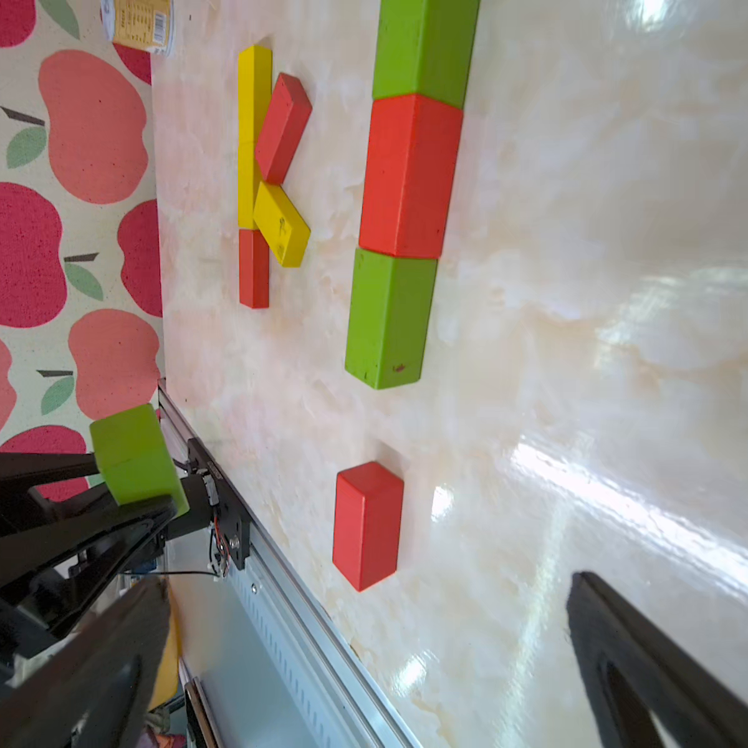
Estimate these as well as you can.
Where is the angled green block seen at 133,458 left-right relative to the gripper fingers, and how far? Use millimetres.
left by 106 mm
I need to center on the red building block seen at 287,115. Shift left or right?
left
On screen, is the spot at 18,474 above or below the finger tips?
above
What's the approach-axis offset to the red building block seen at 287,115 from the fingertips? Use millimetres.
~246 mm
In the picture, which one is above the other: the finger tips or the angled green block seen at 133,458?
the angled green block seen at 133,458
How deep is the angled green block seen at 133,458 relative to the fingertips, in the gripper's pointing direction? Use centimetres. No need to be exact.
~9 cm
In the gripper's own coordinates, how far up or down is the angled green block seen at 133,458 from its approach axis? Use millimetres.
down by 35 mm
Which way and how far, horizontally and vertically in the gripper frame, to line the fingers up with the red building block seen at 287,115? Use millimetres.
left by 51 mm and up by 100 mm
